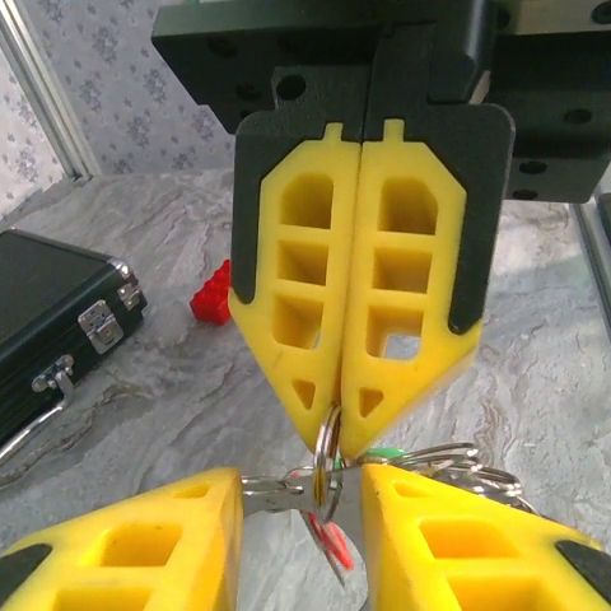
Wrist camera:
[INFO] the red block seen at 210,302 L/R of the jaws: Left.
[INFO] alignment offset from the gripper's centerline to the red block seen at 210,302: 2.9 inches left; 4.3 inches down.
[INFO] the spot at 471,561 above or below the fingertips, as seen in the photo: Below.
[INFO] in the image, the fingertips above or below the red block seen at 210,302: Below.
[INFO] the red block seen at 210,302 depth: 16.9 inches.
